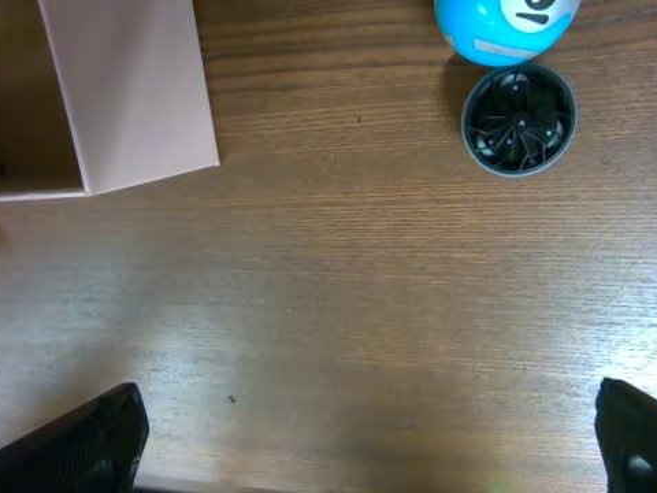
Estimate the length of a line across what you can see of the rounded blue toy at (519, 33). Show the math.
Actual size: about 4.8 cm
Edges: (444, 33), (563, 33)
Size in the image = 563 - 444 = 119 px
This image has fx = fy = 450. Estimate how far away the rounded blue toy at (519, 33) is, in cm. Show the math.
Depth = focal length * actual size / size in the image = 450 * 4.8 / 119 = 18.2 cm
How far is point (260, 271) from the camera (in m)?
0.293
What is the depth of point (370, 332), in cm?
28.8
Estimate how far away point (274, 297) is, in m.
0.297
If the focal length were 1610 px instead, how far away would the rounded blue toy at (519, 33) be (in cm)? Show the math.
Depth = focal length * actual size / size in the image = 1610 * 4.8 / 119 = 64.9 cm
